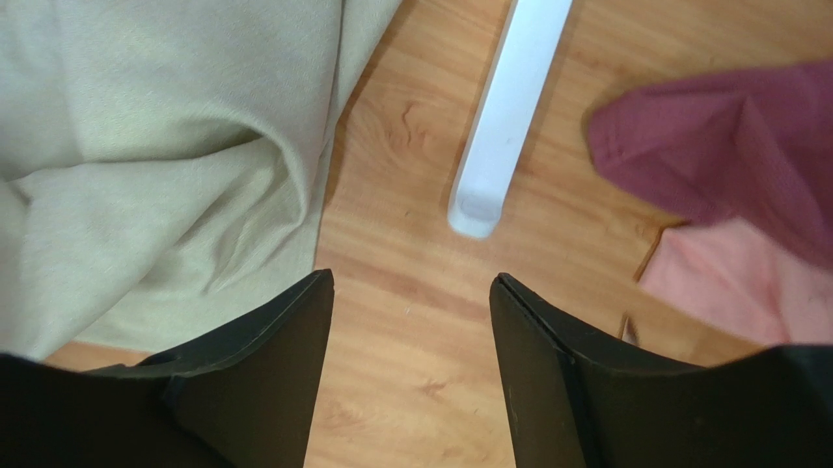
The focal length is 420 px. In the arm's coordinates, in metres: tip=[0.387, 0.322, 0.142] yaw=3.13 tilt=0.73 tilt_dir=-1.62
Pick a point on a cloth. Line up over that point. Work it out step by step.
Cloth: pixel (721, 272)
Spot straight below the gripper: (404, 231)
Error right in the image ≈ 0.208 m
Error up in the image ≈ -0.028 m
Image right, in the arm's axes = (cos(yaw), sin(yaw)) = (cos(3.13), sin(3.13)) = (-1.000, 0.012)
Image up, in the arm's axes = (-sin(yaw), cos(yaw)) = (-0.012, -1.000)
Move = error right * image right + error up * image up = 0.208 * (-1.000, 0.012) + (-0.028) * (-0.012, -1.000) = (-0.208, 0.030) m
Target = tip + move = (0.387, 0.322) + (-0.208, 0.030) = (0.179, 0.352) m
Distance to move = sqrt((-0.208)^2 + 0.030^2) = 0.210 m
Lined up before the move (within 0.02 m)? 0.210 >= 0.02, so no
